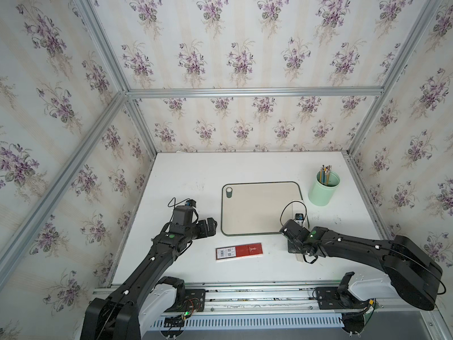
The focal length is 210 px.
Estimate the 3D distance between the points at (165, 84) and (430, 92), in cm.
108.6
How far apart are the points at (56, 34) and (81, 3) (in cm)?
16.5
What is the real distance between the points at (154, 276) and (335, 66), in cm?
103.3
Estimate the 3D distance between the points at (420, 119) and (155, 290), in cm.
112.6
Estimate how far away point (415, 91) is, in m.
0.821
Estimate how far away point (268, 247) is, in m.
0.876
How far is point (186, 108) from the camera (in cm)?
106.3
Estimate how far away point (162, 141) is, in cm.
121.3
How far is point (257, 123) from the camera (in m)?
1.137
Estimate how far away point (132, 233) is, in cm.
92.0
